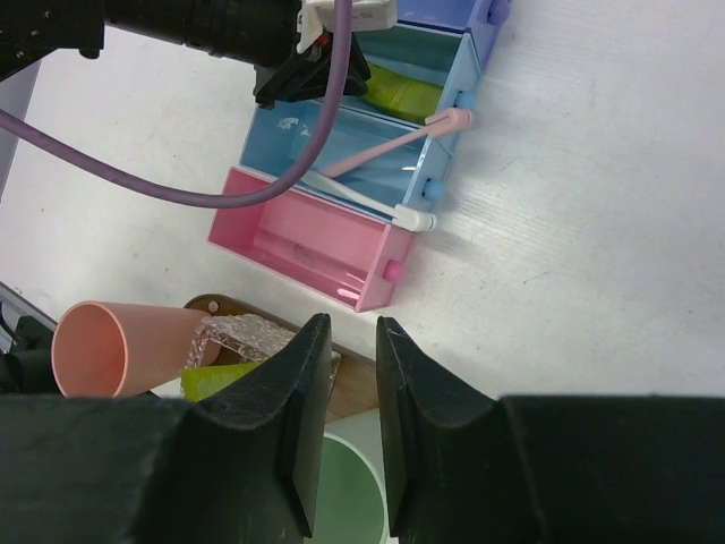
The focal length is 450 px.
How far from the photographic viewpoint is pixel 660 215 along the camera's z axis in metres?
0.338

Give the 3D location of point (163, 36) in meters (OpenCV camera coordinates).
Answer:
(-0.118, -0.141, 0.265)

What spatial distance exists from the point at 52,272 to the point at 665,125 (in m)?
0.718

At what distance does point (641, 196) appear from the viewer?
0.343 m

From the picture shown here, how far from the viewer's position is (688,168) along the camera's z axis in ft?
1.090

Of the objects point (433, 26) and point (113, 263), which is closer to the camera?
point (433, 26)

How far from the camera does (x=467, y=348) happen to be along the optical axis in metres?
0.391

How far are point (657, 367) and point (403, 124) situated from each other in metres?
0.269

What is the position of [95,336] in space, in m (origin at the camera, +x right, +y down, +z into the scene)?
(-0.236, 0.058, 0.395)

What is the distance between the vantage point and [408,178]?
1.331 feet

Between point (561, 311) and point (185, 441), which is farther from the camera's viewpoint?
point (561, 311)

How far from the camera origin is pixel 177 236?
521mm

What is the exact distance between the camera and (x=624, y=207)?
0.348 metres

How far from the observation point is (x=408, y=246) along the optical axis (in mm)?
405

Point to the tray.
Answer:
(207, 304)

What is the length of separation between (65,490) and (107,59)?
691 millimetres

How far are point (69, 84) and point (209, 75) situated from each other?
24.3 cm

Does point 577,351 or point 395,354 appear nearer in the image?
point 395,354
